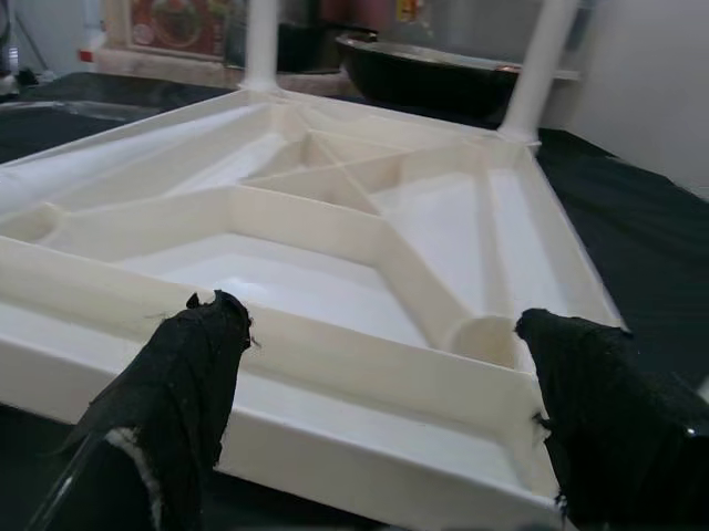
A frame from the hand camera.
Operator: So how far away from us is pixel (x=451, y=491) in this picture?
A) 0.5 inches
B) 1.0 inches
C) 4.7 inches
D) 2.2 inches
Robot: C
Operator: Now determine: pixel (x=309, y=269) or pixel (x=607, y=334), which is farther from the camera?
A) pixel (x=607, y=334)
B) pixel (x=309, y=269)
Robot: B
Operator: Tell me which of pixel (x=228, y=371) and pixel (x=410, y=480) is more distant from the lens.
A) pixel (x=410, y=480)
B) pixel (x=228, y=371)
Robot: A
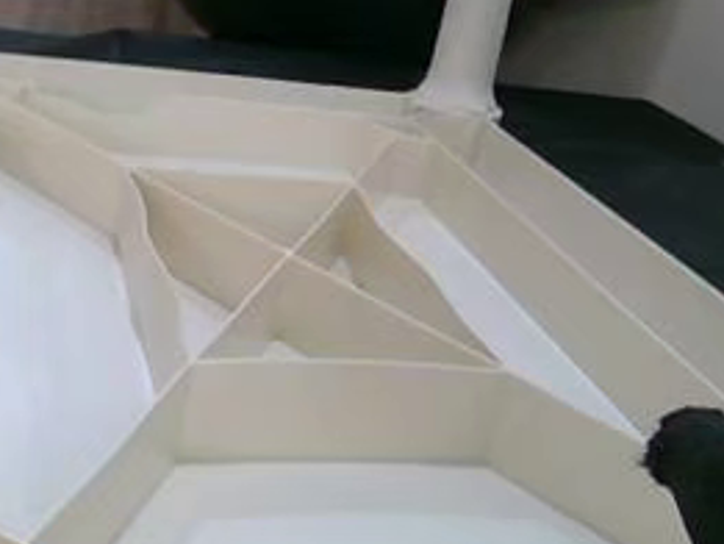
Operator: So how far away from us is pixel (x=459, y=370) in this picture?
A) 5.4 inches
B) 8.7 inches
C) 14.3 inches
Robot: C
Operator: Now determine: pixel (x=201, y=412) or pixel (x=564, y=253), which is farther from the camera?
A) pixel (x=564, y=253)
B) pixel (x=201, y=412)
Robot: A
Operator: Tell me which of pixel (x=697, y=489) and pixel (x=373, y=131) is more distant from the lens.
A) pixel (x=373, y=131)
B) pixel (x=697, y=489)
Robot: A
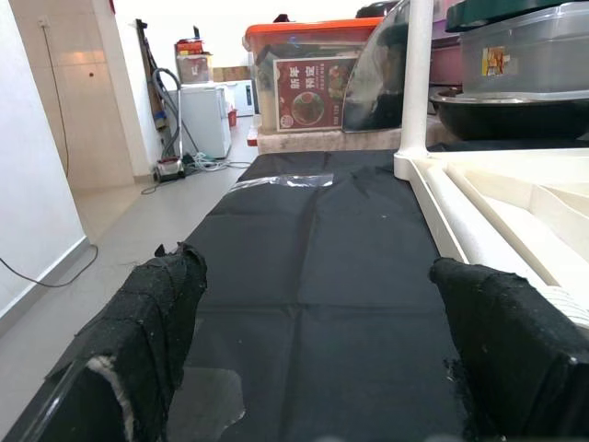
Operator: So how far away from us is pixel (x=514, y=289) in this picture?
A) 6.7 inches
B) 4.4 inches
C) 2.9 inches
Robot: C
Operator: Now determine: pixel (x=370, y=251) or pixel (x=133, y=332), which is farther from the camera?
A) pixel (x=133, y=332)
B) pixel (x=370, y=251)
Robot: B
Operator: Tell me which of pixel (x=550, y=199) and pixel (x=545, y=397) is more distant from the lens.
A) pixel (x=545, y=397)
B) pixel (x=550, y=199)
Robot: B
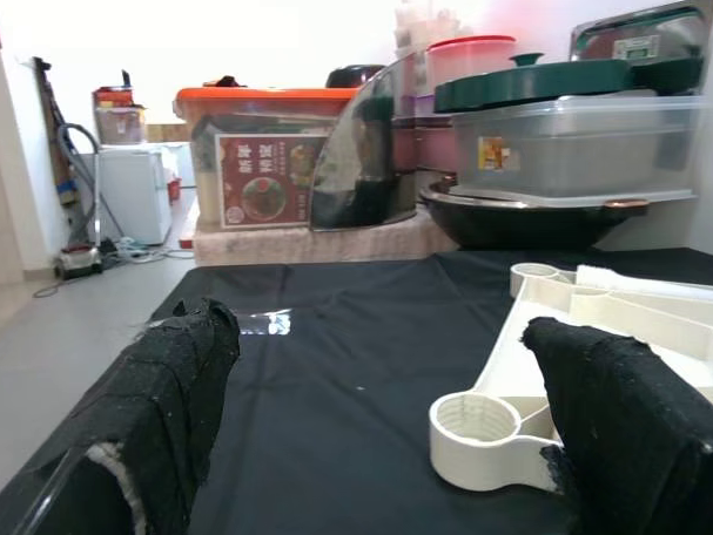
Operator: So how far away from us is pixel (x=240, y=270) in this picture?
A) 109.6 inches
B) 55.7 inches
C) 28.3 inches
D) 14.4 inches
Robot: C
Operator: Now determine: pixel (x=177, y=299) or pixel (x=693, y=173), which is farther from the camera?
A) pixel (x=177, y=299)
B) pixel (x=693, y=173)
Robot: B
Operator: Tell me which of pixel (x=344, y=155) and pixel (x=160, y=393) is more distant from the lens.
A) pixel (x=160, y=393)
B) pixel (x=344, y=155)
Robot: B
